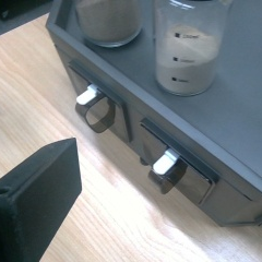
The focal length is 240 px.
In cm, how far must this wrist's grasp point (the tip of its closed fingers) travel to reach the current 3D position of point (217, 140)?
8.7

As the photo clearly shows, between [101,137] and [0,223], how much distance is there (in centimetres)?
27.6

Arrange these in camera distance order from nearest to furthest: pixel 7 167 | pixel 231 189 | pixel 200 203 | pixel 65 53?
pixel 231 189, pixel 200 203, pixel 65 53, pixel 7 167

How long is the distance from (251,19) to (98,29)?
17.6 cm

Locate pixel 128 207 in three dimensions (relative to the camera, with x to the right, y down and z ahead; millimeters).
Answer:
(-2, 89, 283)

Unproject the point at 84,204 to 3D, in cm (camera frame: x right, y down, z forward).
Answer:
(-5.3, 8.7, 29.0)

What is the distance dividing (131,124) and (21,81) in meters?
0.25

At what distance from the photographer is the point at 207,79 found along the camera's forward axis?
19.7cm

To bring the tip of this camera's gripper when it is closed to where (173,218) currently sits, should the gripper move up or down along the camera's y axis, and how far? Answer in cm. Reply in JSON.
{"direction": "down", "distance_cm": 9.5}

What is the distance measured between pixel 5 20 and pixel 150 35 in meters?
1.57

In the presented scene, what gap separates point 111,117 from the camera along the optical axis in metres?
0.27

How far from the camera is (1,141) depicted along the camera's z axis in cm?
35.2

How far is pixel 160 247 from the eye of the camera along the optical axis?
0.26 metres

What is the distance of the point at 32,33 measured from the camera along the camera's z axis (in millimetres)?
477

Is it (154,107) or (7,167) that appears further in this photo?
(7,167)

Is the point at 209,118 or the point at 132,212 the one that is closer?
the point at 209,118

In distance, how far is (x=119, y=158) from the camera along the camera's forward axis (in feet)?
1.04

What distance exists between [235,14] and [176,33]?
156 millimetres

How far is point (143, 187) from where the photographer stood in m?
0.29

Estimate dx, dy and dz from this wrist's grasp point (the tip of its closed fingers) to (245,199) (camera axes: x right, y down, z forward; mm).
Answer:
(57, 43, 53)

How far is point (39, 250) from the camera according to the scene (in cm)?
7.2

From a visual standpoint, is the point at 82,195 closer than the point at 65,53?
No

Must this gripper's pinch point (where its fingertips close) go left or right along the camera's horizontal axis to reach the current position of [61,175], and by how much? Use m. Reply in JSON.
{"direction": "left", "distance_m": 0.049}

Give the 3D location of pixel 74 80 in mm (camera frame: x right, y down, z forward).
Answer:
(-62, -58, 282)

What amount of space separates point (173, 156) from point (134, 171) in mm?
119

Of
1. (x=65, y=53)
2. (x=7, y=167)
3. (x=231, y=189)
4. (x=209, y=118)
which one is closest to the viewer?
(x=231, y=189)

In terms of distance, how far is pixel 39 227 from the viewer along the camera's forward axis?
0.07m
